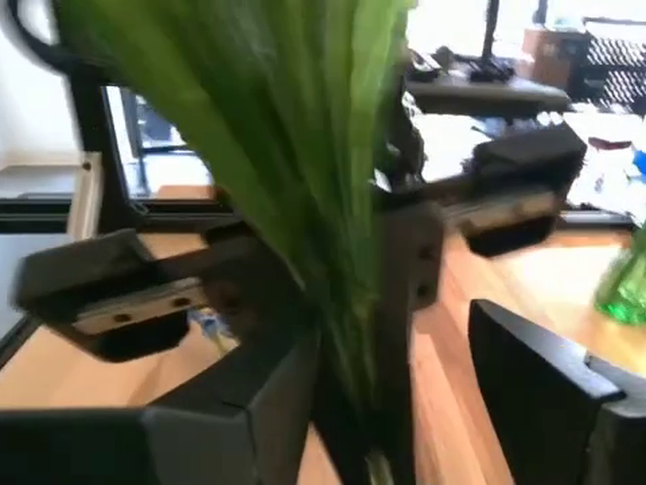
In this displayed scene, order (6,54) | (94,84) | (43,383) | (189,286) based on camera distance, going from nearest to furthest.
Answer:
(189,286) < (43,383) < (94,84) < (6,54)

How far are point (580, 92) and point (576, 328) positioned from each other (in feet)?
7.356

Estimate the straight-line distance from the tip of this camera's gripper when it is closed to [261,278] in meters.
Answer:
0.045

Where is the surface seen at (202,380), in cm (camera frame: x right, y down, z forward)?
(-1.8, 2.1, 6.8)

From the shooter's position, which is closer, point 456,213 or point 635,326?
point 456,213

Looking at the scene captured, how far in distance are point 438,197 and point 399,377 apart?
5.9 centimetres

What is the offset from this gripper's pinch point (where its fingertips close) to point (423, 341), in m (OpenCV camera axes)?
(0.074, 0.073, 0.296)

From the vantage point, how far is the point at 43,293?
0.132 metres

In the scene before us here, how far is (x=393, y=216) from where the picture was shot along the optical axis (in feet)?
0.408

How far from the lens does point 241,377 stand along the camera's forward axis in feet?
0.225

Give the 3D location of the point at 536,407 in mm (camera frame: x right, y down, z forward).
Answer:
(36, 28, 71)

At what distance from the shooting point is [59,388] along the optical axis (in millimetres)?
357

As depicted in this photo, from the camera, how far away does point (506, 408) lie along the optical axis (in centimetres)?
8.3

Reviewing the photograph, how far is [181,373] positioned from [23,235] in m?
0.378

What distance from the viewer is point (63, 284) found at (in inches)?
5.23

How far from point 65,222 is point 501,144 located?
61.2 centimetres

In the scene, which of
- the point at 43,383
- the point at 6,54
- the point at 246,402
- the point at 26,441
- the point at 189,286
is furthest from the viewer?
the point at 6,54

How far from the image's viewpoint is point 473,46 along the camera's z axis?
4.599 feet

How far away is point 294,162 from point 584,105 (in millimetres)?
2642

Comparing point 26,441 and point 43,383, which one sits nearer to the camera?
point 26,441

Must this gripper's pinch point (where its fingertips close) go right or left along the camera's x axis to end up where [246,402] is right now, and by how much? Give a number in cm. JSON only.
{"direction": "left", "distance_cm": 3.1}

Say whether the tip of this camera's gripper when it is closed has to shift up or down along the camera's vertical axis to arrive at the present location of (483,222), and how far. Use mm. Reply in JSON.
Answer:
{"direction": "up", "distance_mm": 26}

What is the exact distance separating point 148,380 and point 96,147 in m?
0.326

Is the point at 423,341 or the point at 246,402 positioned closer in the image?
the point at 246,402

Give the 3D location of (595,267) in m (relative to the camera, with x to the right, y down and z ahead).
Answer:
(0.349, 0.032, 0.529)

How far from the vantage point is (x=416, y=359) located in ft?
1.254

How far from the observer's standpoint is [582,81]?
7.034 ft
